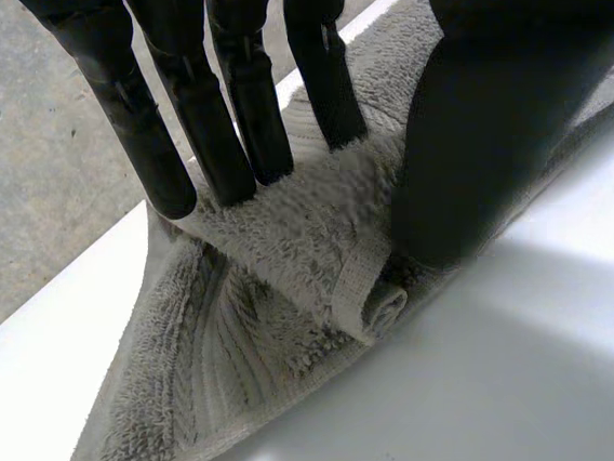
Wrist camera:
**Question:** what is distance of the point at (90, 262) to the camera
**Answer:** It's 42.7 cm away.

**Question:** 60 cm: is the point at (64, 201) farther than that from the camera? Reply YES or NO.
**Answer:** NO

**Question:** camera to the point at (55, 274) distance pls
**Answer:** I'd say 45.7 cm.

**Question:** Tell me the distance between the camera and the point at (12, 79).
**Answer:** 41.0 cm from the camera.

**Question:** I'd like the distance from the camera to the point at (25, 144).
**Answer:** It's roughly 42.4 cm from the lens.

**Question:** Distance of the point at (74, 263) from the lens?
**Answer:** 44.9 cm or so.

